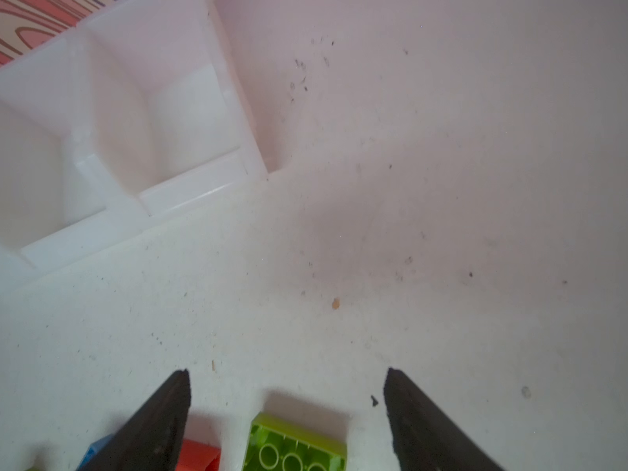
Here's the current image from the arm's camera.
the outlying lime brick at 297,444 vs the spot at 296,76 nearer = The outlying lime brick at 297,444.
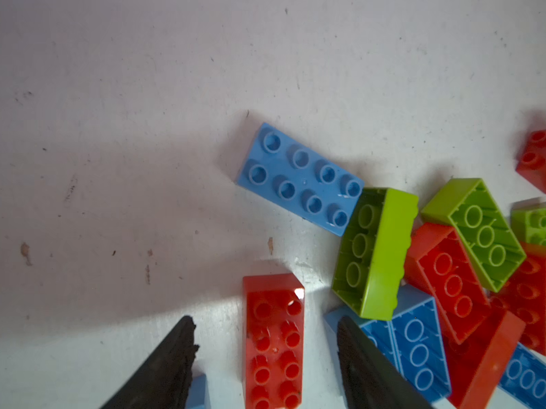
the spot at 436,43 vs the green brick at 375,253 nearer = The green brick at 375,253.
